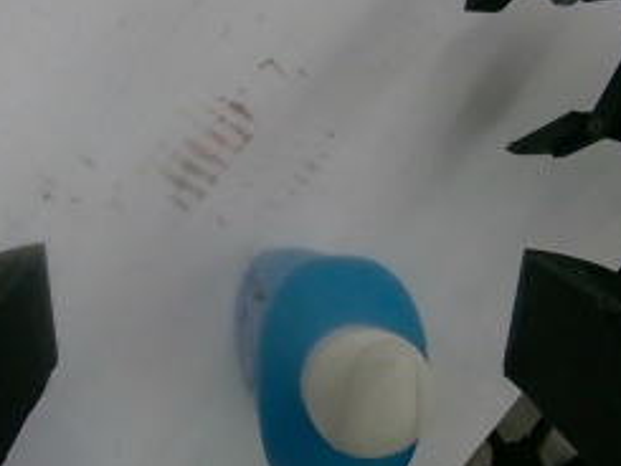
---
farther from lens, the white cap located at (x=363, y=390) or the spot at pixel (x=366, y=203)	the spot at pixel (x=366, y=203)
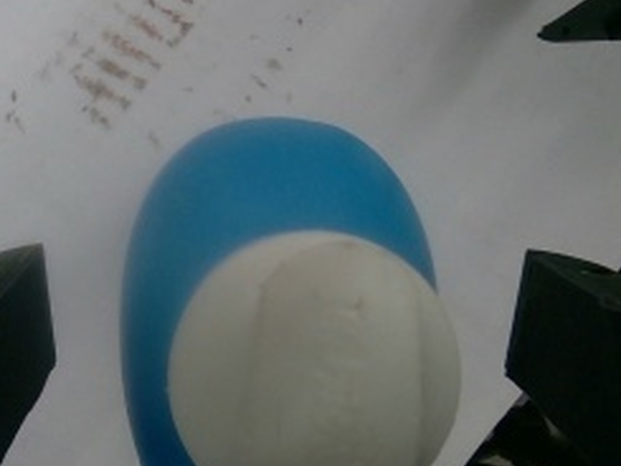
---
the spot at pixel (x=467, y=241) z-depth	10 inches
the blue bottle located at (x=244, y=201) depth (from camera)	3 inches
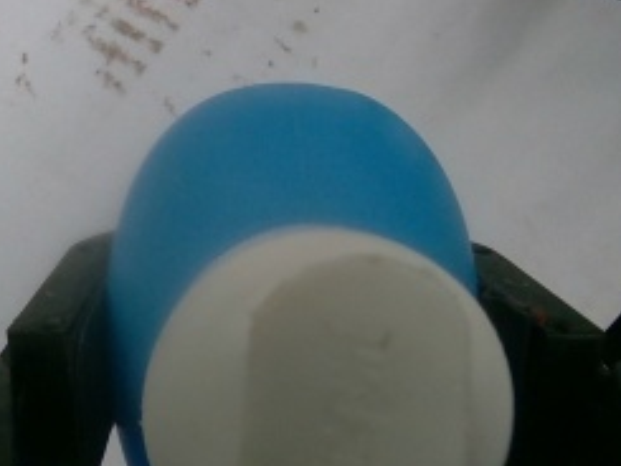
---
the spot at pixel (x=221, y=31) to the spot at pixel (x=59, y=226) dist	4 inches
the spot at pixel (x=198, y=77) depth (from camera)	9 inches
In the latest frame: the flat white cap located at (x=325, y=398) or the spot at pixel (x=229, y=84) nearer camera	the flat white cap located at (x=325, y=398)
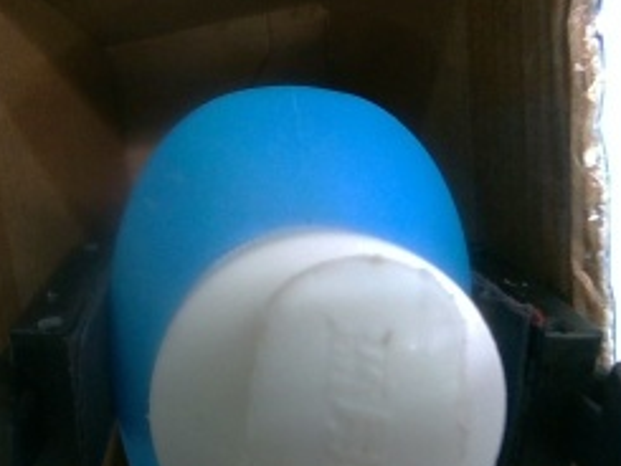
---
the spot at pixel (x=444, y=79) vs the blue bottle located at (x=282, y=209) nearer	the blue bottle located at (x=282, y=209)
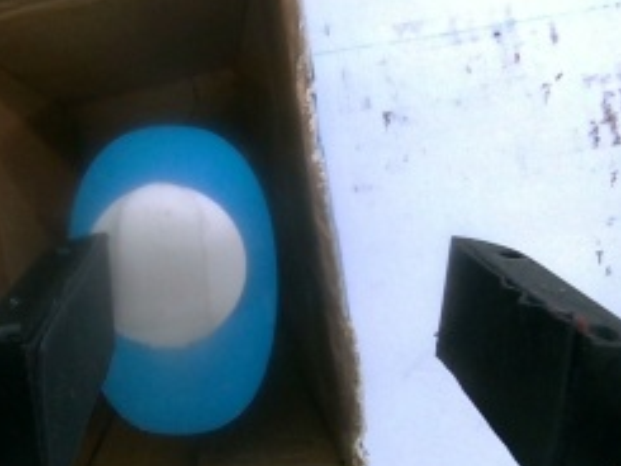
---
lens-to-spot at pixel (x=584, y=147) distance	13 inches
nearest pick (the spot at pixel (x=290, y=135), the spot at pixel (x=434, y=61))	the spot at pixel (x=290, y=135)
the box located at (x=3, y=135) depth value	7 inches
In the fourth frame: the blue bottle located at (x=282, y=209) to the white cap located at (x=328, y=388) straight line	1 inch
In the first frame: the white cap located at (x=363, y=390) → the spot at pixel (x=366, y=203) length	8 inches
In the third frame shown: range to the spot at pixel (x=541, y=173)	10 inches
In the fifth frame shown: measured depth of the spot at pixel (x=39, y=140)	8 inches
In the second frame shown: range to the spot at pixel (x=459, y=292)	10 inches
